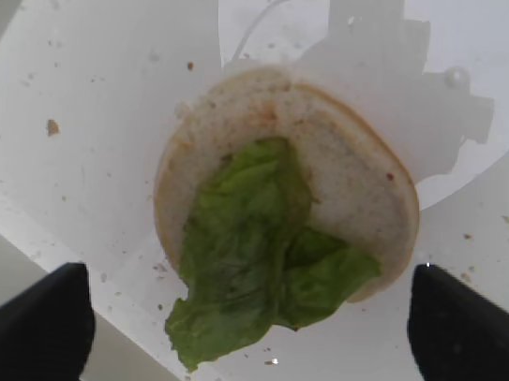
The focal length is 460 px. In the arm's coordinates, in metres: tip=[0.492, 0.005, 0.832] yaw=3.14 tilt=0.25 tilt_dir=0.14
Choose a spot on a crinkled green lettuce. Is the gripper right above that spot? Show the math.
Crinkled green lettuce: at (247, 244)
Spot straight below the gripper: (271, 245)
Offset right in the picture ≈ -0.008 m
Offset up in the picture ≈ 0.000 m
Picture right, in the arm's axes = (cos(yaw), sin(yaw)) = (cos(3.14), sin(3.14)) = (-1.000, 0.002)
Picture up, in the arm's axes = (-sin(yaw), cos(yaw)) = (-0.002, -1.000)
Move = offset right × picture right + offset up × picture up = -0.008 × (-1.000, 0.002) + 0.000 × (-0.002, -1.000) = (0.008, 0.000) m
Target = tip + move = (0.492, 0.005) + (0.008, 0.000) = (0.500, 0.005) m
Distance to move = √(0.008² + 0.000²) = 0.008 m
Lined up (within 0.02 m)? 0.008 < 0.02, so yes
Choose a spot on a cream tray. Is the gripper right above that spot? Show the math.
Cream tray: at (91, 75)
Spot straight below the gripper: (271, 245)
Offset right in the picture ≈ -0.069 m
Offset up in the picture ≈ 0.045 m
Picture right, in the arm's axes = (cos(yaw), sin(yaw)) = (cos(3.14), sin(3.14)) = (-1.000, 0.002)
Picture up, in the arm's axes = (-sin(yaw), cos(yaw)) = (-0.002, -1.000)
Move = offset right × picture right + offset up × picture up = -0.069 × (-1.000, 0.002) + 0.045 × (-0.002, -1.000) = (0.069, -0.045) m
Target = tip + move = (0.492, 0.005) + (0.069, -0.045) = (0.561, -0.040) m
Distance to move = √(0.069² + (-0.045)²) = 0.082 m
Lined up (within 0.02 m)? 0.082 ≥ 0.02, so no
